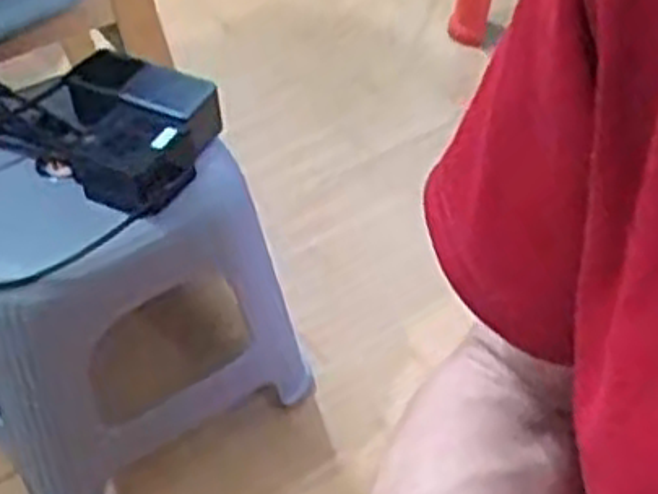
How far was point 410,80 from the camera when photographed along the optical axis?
177.9 centimetres

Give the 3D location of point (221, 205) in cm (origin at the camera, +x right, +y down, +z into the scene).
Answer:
(-9.3, -3.6, 90.1)

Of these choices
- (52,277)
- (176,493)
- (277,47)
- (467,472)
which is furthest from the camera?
(277,47)

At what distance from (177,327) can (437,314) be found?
14.79 inches

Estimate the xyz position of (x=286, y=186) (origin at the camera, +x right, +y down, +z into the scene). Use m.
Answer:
(-0.052, -0.075, 1.278)

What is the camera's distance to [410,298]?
120.5cm

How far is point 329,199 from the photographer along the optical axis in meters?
1.271

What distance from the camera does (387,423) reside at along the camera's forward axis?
3.618 feet

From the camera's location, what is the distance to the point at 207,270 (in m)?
0.920

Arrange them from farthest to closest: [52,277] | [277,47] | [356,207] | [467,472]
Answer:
1. [277,47]
2. [356,207]
3. [52,277]
4. [467,472]

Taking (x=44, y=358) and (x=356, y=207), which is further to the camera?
(x=356, y=207)

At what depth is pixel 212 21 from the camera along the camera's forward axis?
141.3cm

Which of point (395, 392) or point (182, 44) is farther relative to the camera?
point (182, 44)

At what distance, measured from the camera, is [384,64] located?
1748mm

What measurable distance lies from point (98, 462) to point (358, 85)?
921 millimetres

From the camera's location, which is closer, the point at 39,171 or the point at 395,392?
the point at 39,171

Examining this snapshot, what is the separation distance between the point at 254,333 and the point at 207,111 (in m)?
0.242

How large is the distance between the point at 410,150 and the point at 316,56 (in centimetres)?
37.1

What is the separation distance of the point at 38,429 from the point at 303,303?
36.7cm

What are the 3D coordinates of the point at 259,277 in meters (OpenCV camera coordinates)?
(-0.066, 0.029, 0.983)

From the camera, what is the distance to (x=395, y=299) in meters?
1.200

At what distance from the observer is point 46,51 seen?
1055 millimetres

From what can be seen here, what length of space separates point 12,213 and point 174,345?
0.604 feet
